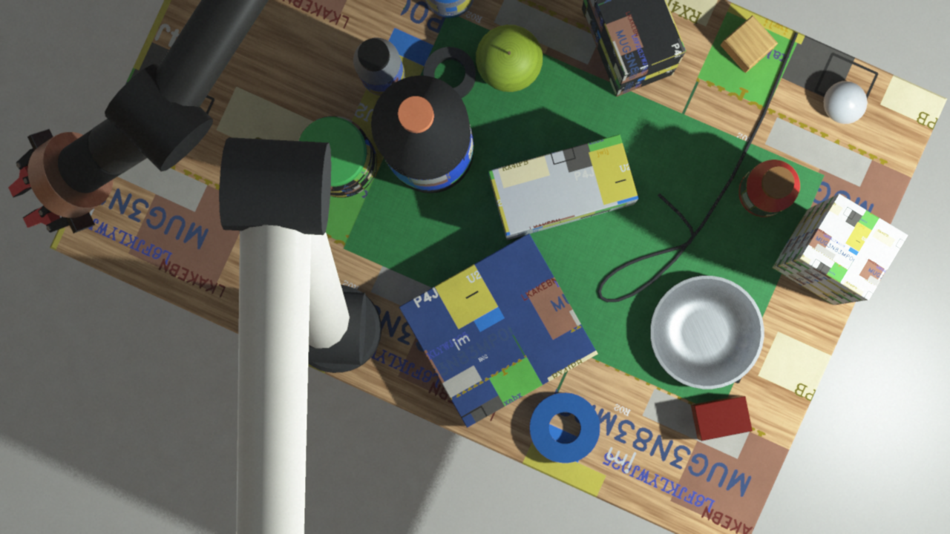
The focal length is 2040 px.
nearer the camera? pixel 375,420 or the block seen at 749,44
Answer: The block seen at 749,44.
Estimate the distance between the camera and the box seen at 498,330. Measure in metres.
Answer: 2.00 meters.
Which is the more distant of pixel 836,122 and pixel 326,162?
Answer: Pixel 836,122.
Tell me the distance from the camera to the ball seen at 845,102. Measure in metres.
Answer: 2.01 meters.
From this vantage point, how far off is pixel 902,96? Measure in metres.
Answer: 2.06 meters.
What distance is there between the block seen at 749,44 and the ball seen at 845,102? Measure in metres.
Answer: 0.11 meters.
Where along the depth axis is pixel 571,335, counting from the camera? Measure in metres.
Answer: 2.00 meters.
